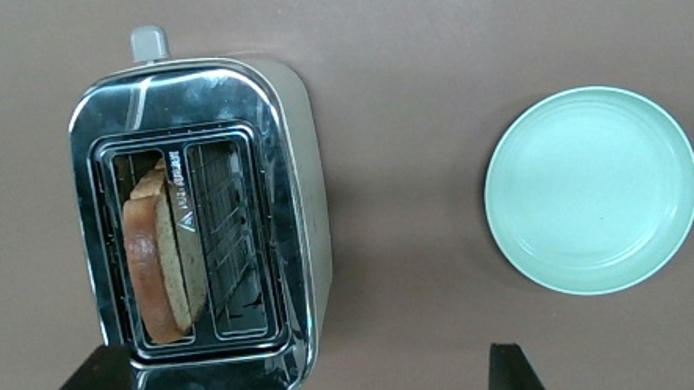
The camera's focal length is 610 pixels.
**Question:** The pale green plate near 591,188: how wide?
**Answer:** Approximately 20.1 centimeters.

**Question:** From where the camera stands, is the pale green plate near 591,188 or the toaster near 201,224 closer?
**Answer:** The toaster.

